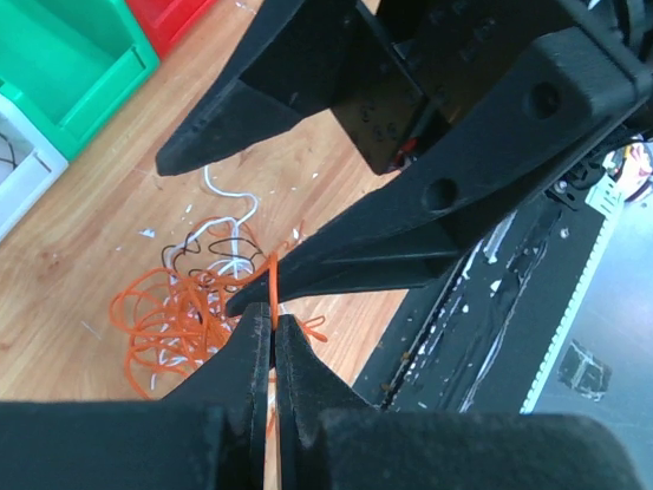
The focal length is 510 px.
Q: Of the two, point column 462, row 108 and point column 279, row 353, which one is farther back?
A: Point column 462, row 108.
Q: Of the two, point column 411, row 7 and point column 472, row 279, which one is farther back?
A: Point column 472, row 279.
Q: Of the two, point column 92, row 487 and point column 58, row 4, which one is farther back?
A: Point column 58, row 4.
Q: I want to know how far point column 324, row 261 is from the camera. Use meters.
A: 0.159 meters.
